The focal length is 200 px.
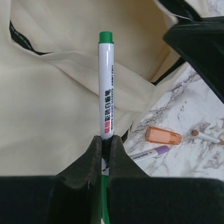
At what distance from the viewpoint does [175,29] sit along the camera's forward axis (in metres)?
0.152

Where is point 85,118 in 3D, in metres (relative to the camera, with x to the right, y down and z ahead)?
(-0.034, 0.008, 0.262)

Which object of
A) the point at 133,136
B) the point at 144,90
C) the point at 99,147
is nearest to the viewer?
the point at 99,147

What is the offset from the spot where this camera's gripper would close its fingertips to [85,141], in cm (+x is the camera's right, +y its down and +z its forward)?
(-3.2, 1.8, 11.7)

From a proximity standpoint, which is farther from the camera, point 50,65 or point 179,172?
point 179,172

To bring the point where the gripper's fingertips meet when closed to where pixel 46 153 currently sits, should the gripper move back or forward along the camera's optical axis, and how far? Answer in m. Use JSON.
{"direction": "forward", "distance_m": 0.099}

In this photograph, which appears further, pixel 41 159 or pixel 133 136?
pixel 133 136

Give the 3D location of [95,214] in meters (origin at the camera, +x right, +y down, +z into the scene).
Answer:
(-0.006, 0.034, 0.068)

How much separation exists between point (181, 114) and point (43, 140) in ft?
0.865

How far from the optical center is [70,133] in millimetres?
258

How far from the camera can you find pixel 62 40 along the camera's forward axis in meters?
0.232

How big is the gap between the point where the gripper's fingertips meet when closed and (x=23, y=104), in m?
0.131

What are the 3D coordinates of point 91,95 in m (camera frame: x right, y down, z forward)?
(-0.027, -0.021, 0.261)

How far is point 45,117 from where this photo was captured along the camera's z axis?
0.244 meters

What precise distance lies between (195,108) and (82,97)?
0.263 metres

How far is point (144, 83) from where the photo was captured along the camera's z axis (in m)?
0.202

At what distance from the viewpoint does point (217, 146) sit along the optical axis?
0.471m

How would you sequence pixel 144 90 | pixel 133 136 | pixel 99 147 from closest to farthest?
1. pixel 99 147
2. pixel 144 90
3. pixel 133 136

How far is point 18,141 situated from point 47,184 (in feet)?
0.727

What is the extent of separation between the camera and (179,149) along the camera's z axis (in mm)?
397

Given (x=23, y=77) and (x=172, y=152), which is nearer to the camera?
(x=23, y=77)

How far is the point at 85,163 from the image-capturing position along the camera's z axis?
93 mm

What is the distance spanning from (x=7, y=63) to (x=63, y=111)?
80 mm

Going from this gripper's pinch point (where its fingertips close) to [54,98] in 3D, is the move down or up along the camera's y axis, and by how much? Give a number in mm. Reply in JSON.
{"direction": "up", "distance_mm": 37}

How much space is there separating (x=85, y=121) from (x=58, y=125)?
3.4 cm

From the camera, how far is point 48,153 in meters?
0.249

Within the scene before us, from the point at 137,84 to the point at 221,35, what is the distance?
0.278 feet
